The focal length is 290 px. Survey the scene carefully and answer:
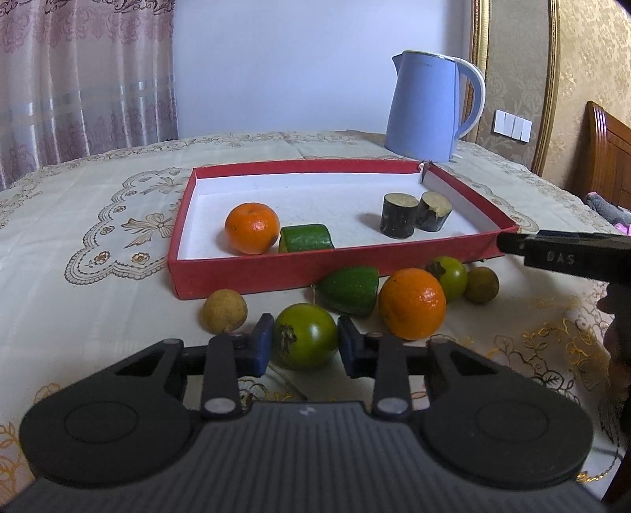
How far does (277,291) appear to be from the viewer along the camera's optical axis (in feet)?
0.660

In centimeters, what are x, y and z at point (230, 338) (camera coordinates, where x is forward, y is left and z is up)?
(9.8, 2.7, -3.1)

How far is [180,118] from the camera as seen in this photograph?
1.180 m

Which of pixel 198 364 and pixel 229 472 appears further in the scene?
pixel 198 364

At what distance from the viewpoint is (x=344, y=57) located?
97.1 cm

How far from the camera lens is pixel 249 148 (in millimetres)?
521

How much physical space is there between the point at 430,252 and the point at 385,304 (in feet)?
0.256

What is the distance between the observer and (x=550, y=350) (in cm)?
14.7

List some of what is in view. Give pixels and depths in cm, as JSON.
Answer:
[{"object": "red tray", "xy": [276, 272], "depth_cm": 19.1}, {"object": "orange", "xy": [412, 303], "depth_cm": 15.4}, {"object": "green persimmon", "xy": [306, 336], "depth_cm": 13.7}, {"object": "tan longan", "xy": [224, 310], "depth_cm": 15.9}, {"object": "tablecloth", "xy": [79, 308], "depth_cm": 16.8}]

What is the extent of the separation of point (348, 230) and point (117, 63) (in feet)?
3.751

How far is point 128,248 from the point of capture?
9.26 inches

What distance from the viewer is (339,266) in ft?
0.652

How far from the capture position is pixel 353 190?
0.358 meters

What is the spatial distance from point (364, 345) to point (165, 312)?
0.449ft

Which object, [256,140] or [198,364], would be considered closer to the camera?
[198,364]

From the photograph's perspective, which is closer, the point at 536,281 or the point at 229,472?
the point at 229,472

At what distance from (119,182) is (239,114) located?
91.3 cm

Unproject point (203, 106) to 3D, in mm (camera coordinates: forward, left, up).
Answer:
(1145, 463, 642)
